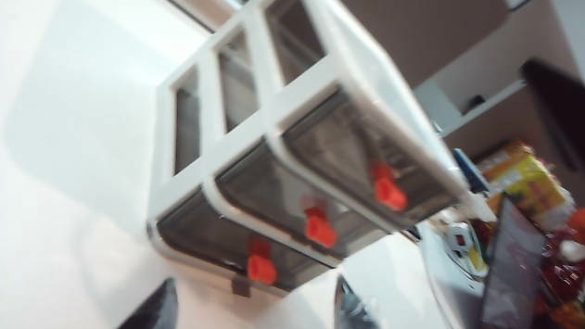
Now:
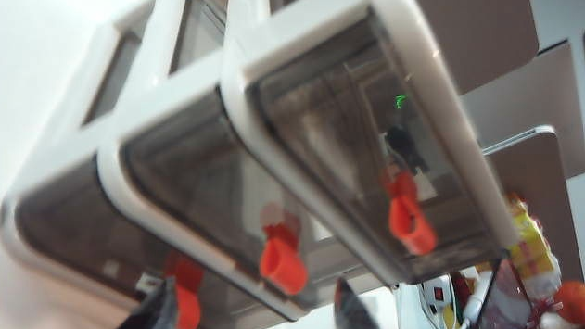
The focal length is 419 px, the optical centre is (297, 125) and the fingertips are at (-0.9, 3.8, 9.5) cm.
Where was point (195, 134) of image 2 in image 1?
[255, 165]
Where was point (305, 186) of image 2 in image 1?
[325, 183]
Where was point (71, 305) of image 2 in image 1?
[199, 278]
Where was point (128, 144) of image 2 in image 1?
[218, 177]
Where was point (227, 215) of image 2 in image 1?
[280, 207]
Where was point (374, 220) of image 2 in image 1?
[370, 195]
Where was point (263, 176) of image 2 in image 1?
[298, 181]
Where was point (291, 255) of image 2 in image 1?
[324, 224]
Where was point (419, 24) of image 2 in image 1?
[365, 88]
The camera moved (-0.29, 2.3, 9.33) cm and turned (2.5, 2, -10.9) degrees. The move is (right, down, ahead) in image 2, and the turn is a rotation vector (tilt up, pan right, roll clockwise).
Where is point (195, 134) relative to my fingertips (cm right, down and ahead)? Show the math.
In image 1: (255, 165)
Lens distortion: small
Without the rotation = (255, 165) rotated by (-2.5, -2, 10.9) degrees = (231, 173)
Shift in y = 173 - 134 = 39 px
Pixels from centre = 173 - 125 = 48 px
Depth = (focal length * move down - pixels from centre * move ahead) / shift = (419 * 2.3 - 48 * 9.33) / 39 = (963.7 - 447.84) / 39 = 515.86 / 39 = 13.2 cm
Right of the camera = (x - centre x) * depth / focal length = (195 - 297) * 13.2 / 419 = -3.2 cm
Down from the camera = (y - centre y) * depth / focal length = (134 - 125) * 13.2 / 419 = 0.3 cm
Offset = (right, down, depth) - fingertips = (-3.2, 0.3, 13.2) - (-0.9, 3.8, 9.5) = (-2.3, -3.5, 3.7) cm
Would closing now pinch that exact spot? no
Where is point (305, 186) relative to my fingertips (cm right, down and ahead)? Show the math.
In image 1: (325, 183)
Lens distortion: small
Without the rotation = (325, 183) rotated by (-2.5, -2, 10.9) degrees = (297, 204)
Shift in y = 204 - 186 = 18 px
Pixels from centre = 204 - 125 = 79 px
Depth = (focal length * move down - pixels from centre * move ahead) / shift = (419 * 2.3 - 79 * 9.33) / 18 = (963.7 - 737.07) / 18 = 226.63 / 18 = 12.6 cm
Right of the camera = (x - centre x) * depth / focal length = (305 - 297) * 12.6 / 419 = 0.2 cm
Down from the camera = (y - centre y) * depth / focal length = (186 - 125) * 12.6 / 419 = 1.8 cm
Offset = (right, down, depth) - fingertips = (0.2, 1.8, 12.6) - (-0.9, 3.8, 9.5) = (1.1, -2.0, 3.1) cm
Would closing now pinch that exact spot? no
